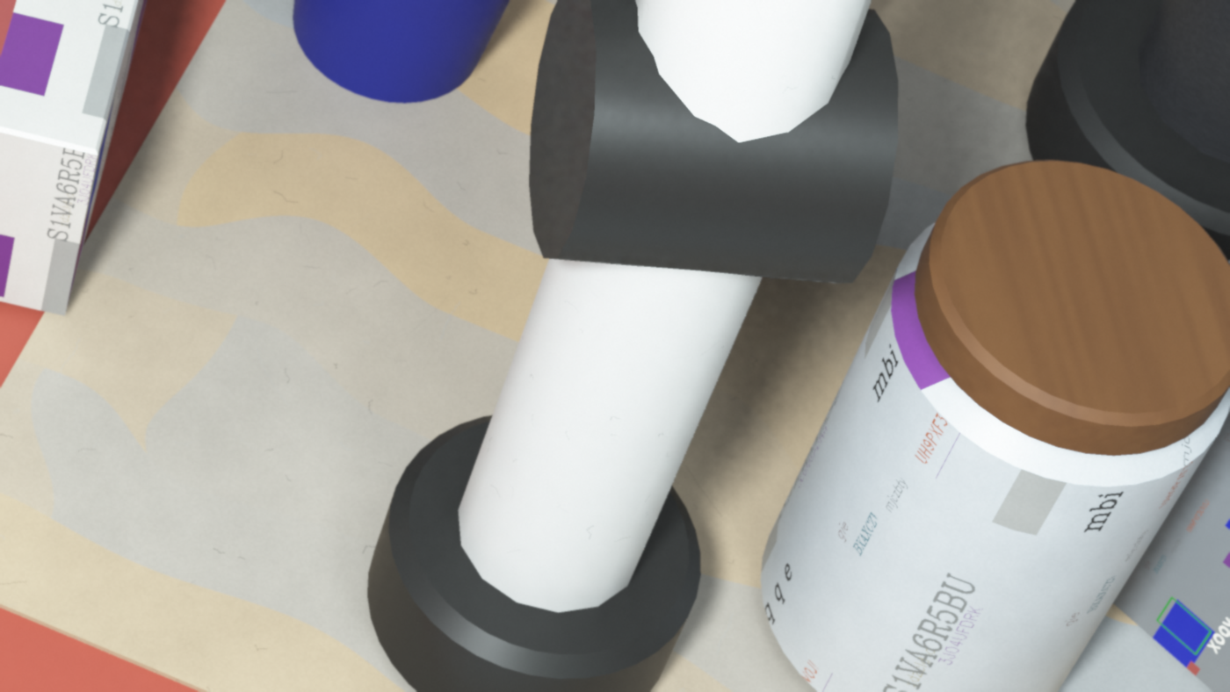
Find the real distance, not the image one, between the jar at x=1004, y=438 and the spot at pixel x=593, y=528. (in inches) 3.7
What's the camera depth reading for the jar at x=1004, y=438, in inches? 31.6
How far does the spot at pixel x=868, y=192 lie from the point of view of this shot, in inches? 28.8
How far into the scene is the spot at pixel x=1031, y=572, counting from the camera, in inches? 32.7
